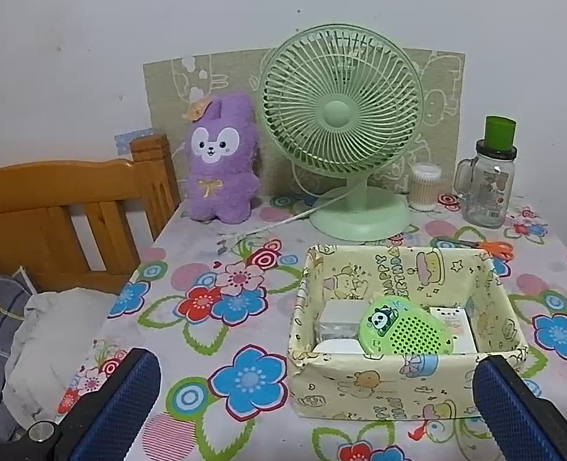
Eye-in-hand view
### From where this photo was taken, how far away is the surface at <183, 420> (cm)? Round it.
Approximately 33 centimeters.

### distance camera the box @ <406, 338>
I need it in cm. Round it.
Approximately 32 centimeters.

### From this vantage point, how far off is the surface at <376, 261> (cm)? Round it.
Approximately 39 centimeters.

